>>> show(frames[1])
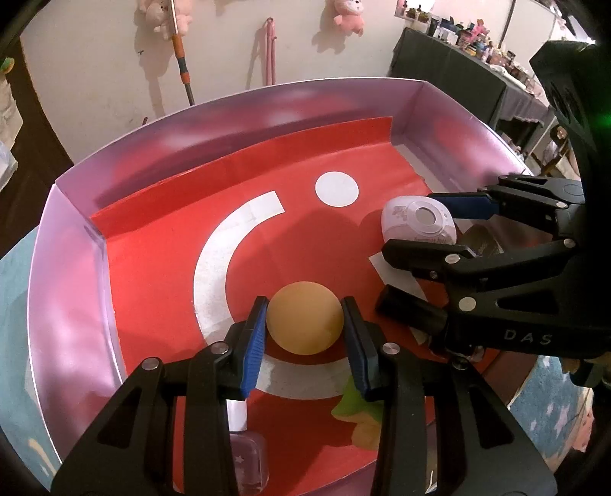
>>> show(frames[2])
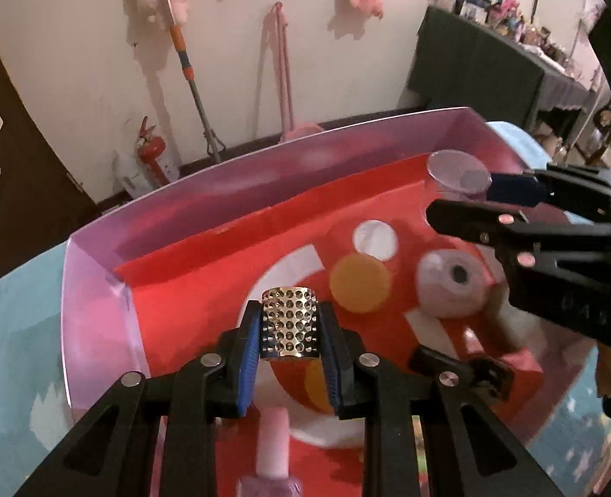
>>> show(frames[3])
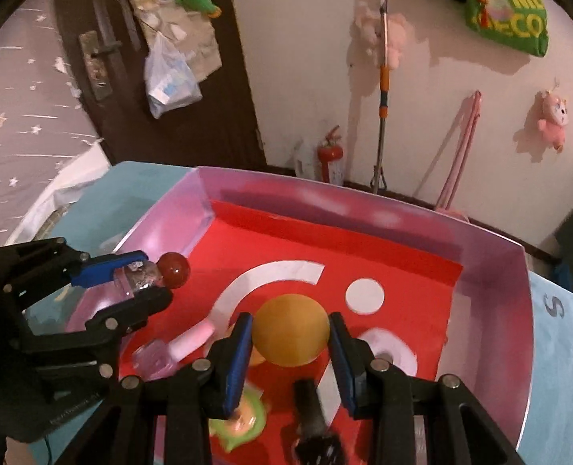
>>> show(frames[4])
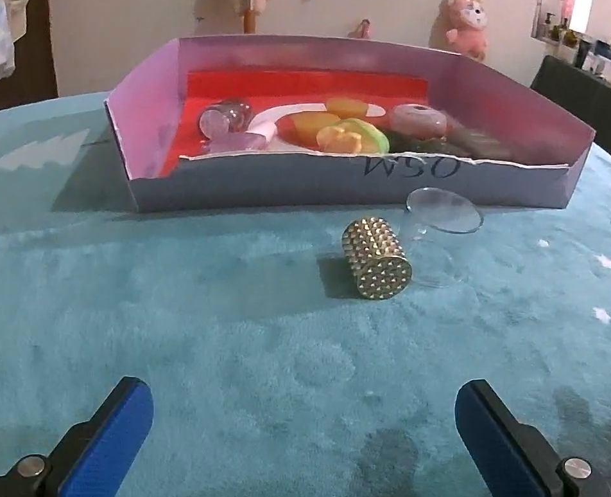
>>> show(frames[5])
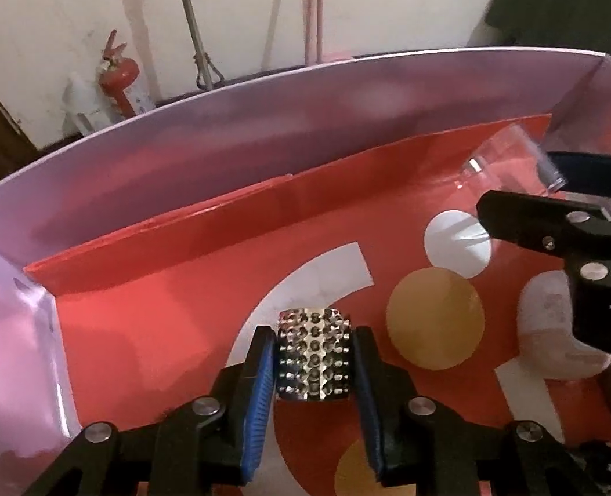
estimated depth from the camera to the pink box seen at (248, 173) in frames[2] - 145 mm
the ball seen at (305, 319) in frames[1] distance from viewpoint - 101 mm
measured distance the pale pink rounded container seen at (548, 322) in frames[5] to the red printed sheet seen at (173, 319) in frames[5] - 145 mm
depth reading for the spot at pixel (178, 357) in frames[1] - 108 mm
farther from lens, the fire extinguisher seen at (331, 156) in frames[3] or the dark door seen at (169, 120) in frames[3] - the fire extinguisher
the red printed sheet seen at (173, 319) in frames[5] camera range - 133 mm
